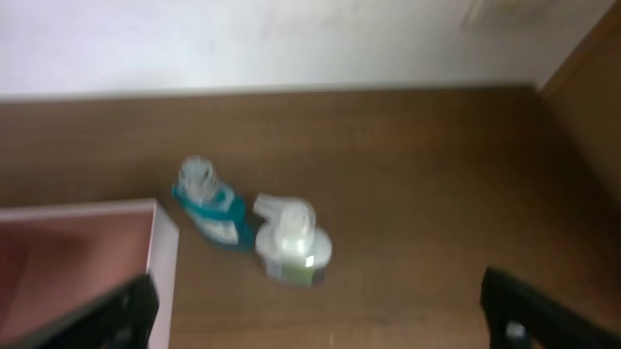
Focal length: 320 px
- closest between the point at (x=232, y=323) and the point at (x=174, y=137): The point at (x=232, y=323)
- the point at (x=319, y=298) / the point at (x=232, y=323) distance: 4.4 inches
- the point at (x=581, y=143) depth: 22.6 inches
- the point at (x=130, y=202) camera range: 18.1 inches
